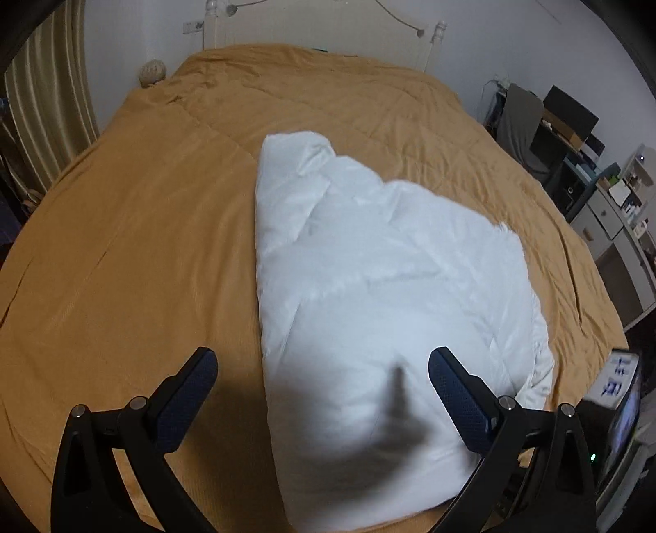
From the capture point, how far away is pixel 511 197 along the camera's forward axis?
49.6 cm

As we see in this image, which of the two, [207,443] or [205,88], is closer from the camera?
[207,443]

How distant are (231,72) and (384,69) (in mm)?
847

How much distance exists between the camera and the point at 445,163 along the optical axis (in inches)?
20.55

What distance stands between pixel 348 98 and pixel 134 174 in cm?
71.4

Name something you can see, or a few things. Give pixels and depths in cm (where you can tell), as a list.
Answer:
- white headboard [320, 24]
- orange bed cover [143, 245]: 26.8 cm
- white padded jacket [390, 287]: 15.0 cm
- curtain [41, 102]

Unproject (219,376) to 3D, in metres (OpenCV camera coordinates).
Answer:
(-0.092, 0.090, 0.202)

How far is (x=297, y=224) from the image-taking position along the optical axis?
191 millimetres

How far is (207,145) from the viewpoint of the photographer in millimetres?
421

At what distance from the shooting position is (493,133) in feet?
5.036

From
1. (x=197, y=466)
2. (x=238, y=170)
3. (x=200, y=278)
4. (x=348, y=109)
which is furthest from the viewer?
(x=348, y=109)

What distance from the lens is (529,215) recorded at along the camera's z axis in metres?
0.465

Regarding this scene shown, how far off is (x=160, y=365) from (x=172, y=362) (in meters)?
0.014

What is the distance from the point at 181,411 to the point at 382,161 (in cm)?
52.1

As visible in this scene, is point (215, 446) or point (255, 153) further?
point (255, 153)

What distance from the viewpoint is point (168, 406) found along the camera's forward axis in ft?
0.217

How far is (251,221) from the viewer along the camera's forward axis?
31.0 centimetres

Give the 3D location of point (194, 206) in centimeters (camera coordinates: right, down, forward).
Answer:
(-18.2, -9.9, 31.8)
